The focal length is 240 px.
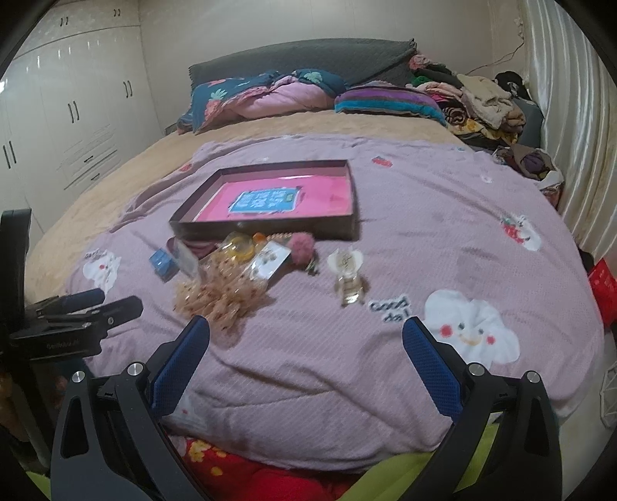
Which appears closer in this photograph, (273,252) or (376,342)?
(376,342)

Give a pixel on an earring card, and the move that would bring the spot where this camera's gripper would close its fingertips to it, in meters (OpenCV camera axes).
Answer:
(270, 260), offset (-0.046, -0.027, 0.163)

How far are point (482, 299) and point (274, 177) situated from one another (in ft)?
1.524

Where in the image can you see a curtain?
(571, 116)

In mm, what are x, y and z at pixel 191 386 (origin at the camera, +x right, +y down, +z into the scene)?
(-128, 148, 209)

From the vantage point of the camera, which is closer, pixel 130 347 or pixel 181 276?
pixel 130 347

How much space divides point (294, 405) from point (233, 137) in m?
1.069

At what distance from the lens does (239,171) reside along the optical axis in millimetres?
515

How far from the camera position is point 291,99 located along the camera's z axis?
1192mm

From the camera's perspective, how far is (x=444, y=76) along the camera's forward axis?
1.194 meters

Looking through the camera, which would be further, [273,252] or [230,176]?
[230,176]

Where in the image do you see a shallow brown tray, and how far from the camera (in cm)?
(266, 230), 33.5 cm

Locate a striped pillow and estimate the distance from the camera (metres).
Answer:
(390, 102), 1.020 metres

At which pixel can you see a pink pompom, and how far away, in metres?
(301, 247), 0.289 metres

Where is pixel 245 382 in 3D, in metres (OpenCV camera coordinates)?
(-0.062, 0.131, 0.207)

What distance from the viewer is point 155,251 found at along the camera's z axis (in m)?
0.322

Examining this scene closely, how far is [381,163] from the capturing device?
0.523 meters

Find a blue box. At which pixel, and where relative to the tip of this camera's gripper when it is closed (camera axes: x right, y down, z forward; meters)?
[164, 264], offset (-0.210, -0.020, 0.175)

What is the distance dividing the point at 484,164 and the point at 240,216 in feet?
2.214

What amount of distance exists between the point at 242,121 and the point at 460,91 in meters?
1.564

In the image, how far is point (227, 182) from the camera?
0.530m

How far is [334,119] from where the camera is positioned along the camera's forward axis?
1000 mm

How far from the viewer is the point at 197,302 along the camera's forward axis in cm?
25.2
